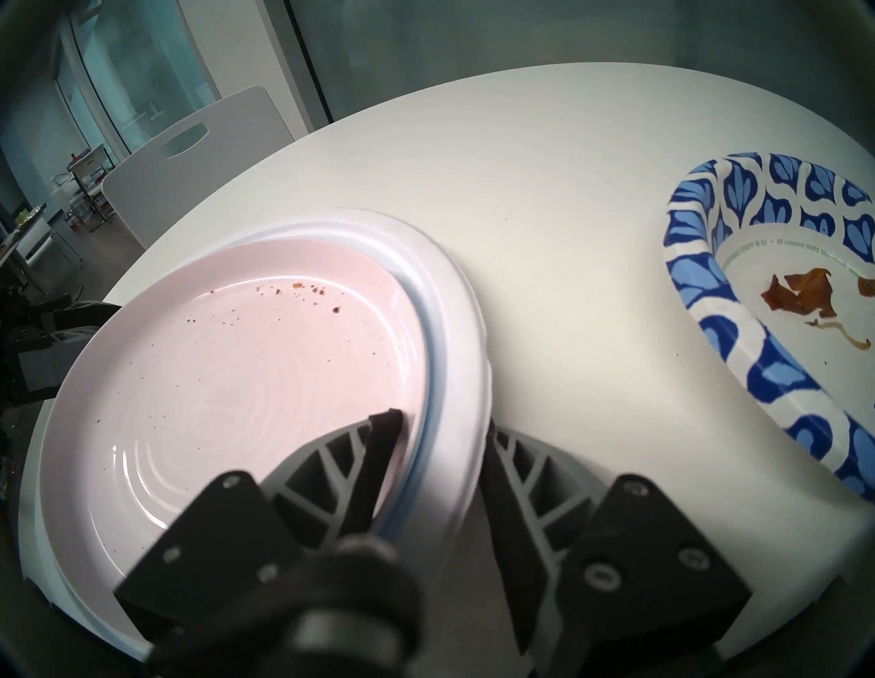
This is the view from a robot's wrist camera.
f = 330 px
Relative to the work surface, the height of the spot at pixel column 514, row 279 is 0 mm.
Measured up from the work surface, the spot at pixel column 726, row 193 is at 33 mm.
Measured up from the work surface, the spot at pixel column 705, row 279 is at 43 mm.
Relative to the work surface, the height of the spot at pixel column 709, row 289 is 43 mm.
